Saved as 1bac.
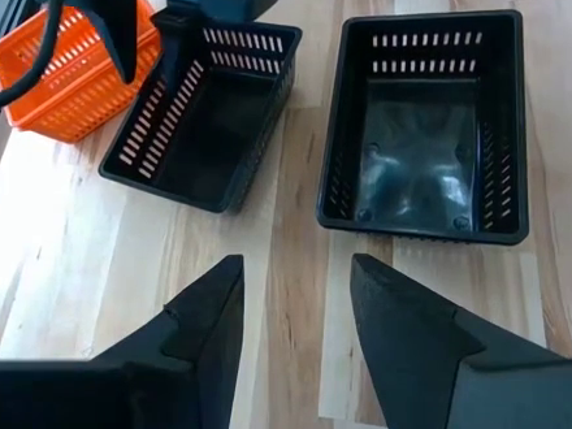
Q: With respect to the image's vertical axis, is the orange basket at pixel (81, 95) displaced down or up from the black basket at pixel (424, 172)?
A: Up
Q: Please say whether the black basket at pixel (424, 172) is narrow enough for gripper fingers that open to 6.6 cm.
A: No
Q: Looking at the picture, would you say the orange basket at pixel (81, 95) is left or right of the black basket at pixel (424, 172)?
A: Left
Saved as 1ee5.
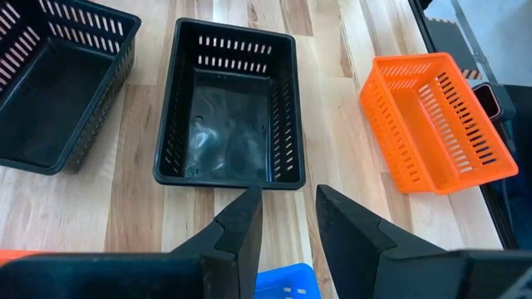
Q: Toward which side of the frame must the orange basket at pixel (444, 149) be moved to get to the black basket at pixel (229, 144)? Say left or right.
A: Left
